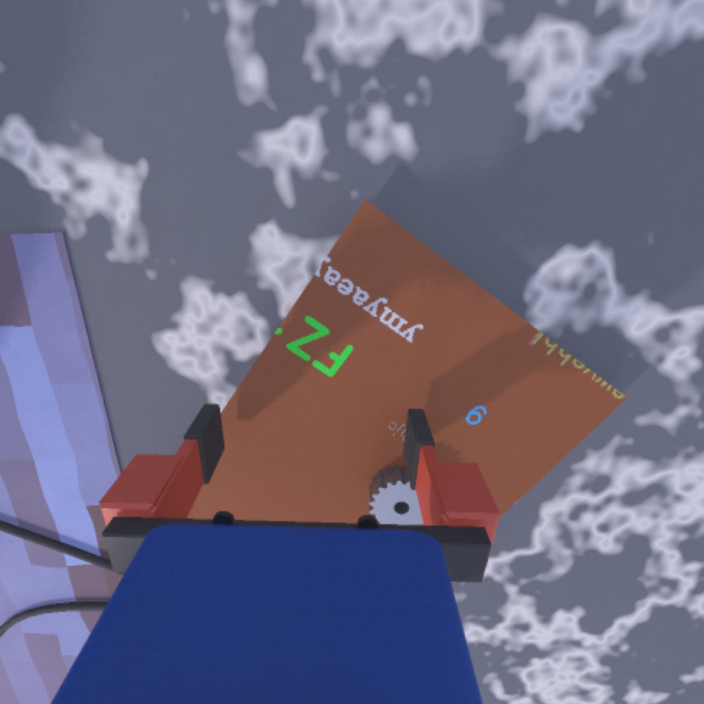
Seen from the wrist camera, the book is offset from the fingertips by 3 cm right.
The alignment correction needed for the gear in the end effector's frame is 3 cm right and 2 cm down.
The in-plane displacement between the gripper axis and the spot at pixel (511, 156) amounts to 7 cm right and 9 cm up.
